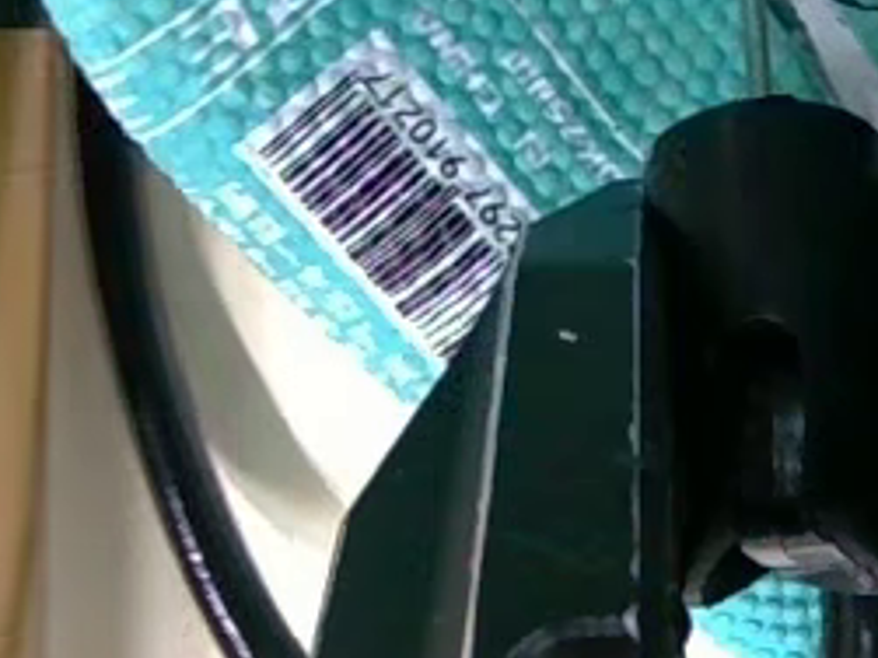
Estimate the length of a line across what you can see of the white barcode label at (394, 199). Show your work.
Real size ≈ 1.5 cm
Edge pixels: (341, 251), (464, 132)
Size in the image = √((464 - 341)² + (251 - 132)²) = 171 px
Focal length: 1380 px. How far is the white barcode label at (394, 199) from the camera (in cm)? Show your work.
Depth = focal length · real size / size in the image = 1380 · 1.5 / 171 = 12.1 cm
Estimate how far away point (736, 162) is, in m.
0.089
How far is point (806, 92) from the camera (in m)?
0.114
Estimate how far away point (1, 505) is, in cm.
14.3
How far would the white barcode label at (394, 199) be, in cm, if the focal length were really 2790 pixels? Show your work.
Depth = focal length · real size / size in the image = 2790 · 1.5 / 171 = 24.5 cm
